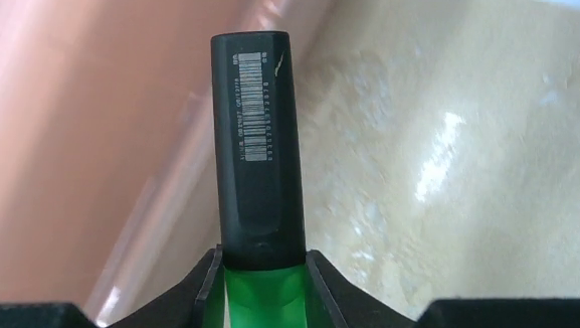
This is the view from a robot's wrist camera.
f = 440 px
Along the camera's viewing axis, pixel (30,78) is 157 millimetres out.
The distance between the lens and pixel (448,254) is 289 millimetres.
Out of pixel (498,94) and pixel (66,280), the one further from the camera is pixel (498,94).
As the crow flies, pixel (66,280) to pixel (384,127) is 218 millimetres.
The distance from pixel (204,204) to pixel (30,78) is 141 millimetres.
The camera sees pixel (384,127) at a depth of 309 millimetres.
